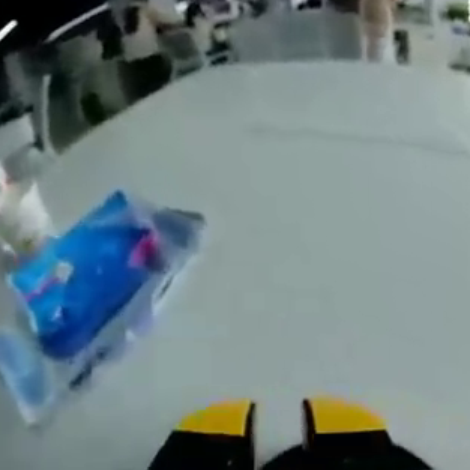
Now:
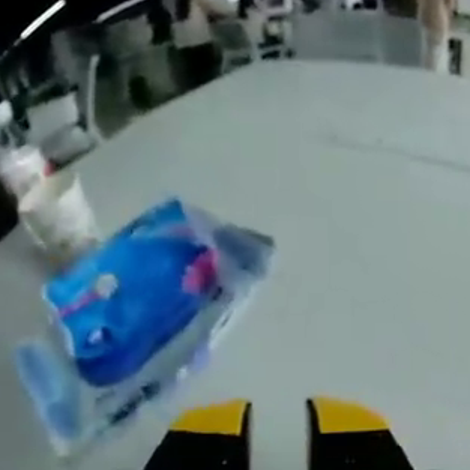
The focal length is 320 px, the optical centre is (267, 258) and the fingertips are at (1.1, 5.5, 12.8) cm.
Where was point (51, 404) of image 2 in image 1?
[20, 379]
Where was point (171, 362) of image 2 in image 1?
[120, 328]
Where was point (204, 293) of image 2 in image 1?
[147, 267]
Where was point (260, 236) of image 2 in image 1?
[190, 214]
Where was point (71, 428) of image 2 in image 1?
[37, 397]
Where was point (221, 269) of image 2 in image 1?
[160, 246]
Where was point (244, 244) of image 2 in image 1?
[178, 222]
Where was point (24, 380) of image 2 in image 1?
out of view
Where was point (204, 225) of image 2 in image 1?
[144, 211]
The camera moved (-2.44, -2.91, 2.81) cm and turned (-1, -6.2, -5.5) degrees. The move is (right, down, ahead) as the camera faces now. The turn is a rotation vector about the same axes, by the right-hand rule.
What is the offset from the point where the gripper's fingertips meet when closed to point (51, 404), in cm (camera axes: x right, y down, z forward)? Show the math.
Same point in image 1: (20, 379)
Lens distortion: too large to triangulate
Depth ≈ 15.9 cm
Right of the camera ≈ -14.3 cm
Down from the camera ≈ 9.7 cm
From the fingertips = (right, down, depth) - fingertips = (-14.3, 9.7, 15.9) - (1.1, 5.5, 12.8) = (-15.4, 4.2, 3.1) cm
If I closed now, would that point be between the fingertips? no
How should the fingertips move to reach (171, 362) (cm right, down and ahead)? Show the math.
Same point in image 1: (120, 328)
Lens distortion: noticeable, but triangulation still works here
Without the rotation = (120, 328) rotated by (1, 6.2, 5.5) degrees = (155, 307)
Shift in y = 307 - 362 = -55 px
Pixels from centre = 307 - 258 = 49 px
Depth = (focal length · move down - pixels from centre · move ahead) / shift = (320 · (-2.91) - 49 · 2.81) / (-55) = (-931.2 - 137.69) / (-55) = -1068.89 / (-55) = 19.4 cm
Right of the camera ≈ -6.3 cm
Down from the camera ≈ 6.9 cm
From the fingertips = (right, down, depth) - fingertips = (-6.3, 6.9, 19.4) - (1.1, 5.5, 12.8) = (-7.4, 1.4, 6.6) cm
If I closed now, would that point be between the fingertips? no
